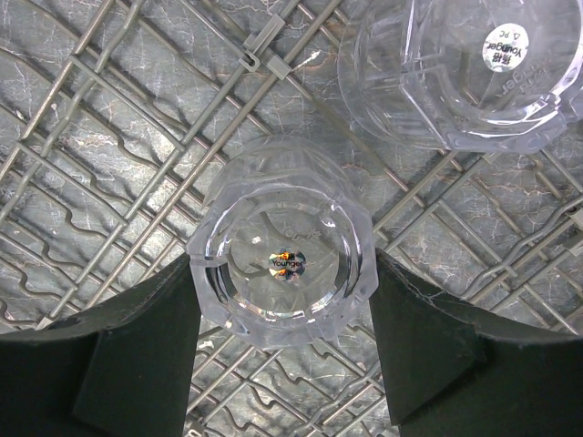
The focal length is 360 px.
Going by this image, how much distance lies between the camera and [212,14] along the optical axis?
18.0 cm

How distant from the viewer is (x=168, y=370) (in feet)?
0.313

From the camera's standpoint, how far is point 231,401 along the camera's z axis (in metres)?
0.269

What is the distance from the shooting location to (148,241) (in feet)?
0.736

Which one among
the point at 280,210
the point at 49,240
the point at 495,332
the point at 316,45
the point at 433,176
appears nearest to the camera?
the point at 495,332

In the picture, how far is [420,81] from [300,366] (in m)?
0.212

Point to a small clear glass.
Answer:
(284, 264)

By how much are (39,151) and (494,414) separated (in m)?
0.244

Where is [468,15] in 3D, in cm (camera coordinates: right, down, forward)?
(5.3, -6.1, 10.5)

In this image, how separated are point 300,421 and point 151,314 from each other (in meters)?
0.237

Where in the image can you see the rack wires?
[109,137]

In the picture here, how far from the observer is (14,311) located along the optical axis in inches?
9.61

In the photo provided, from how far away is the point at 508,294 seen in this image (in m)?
0.233

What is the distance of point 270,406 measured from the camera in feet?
0.885

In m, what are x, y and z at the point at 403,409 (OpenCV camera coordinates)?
(0.031, 0.053, 0.099)

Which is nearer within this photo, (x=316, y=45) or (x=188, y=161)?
(x=316, y=45)

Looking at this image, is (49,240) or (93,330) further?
(49,240)

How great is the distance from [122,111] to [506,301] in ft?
0.872

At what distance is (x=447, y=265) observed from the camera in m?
0.227
